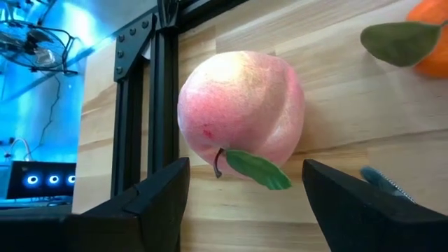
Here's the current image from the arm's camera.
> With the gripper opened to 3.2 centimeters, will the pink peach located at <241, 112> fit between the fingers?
no
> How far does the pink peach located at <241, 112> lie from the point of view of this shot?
0.110 meters
